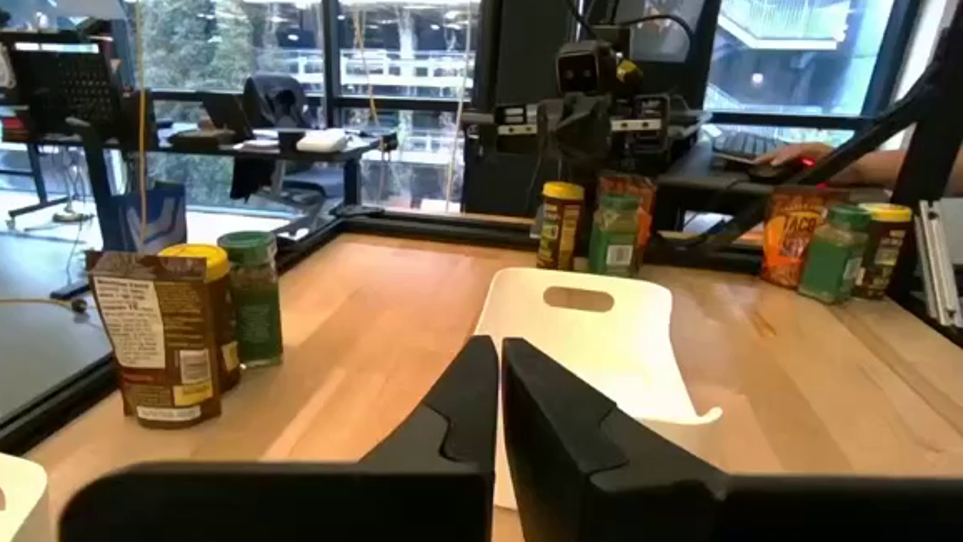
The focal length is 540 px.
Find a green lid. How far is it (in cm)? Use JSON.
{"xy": [850, 215], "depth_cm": 58.9}
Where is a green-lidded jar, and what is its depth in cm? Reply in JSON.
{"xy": [250, 247], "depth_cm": 41.2}
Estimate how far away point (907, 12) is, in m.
2.958
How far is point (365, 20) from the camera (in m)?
3.482
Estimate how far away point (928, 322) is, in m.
0.581
